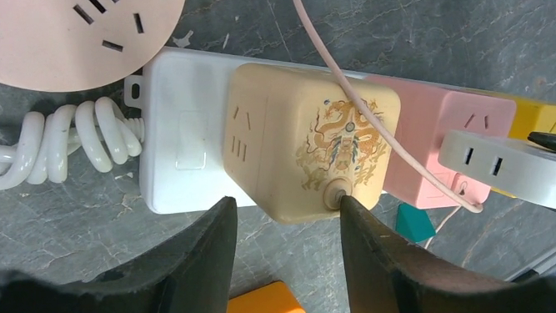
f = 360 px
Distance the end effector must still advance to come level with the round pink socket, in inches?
~1.6 in.
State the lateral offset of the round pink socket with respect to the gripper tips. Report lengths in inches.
3.3 in to the left.
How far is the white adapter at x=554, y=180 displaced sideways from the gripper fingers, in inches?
4.0 in to the right.
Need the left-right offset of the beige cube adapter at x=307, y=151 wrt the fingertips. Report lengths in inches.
0.3 in to the right.
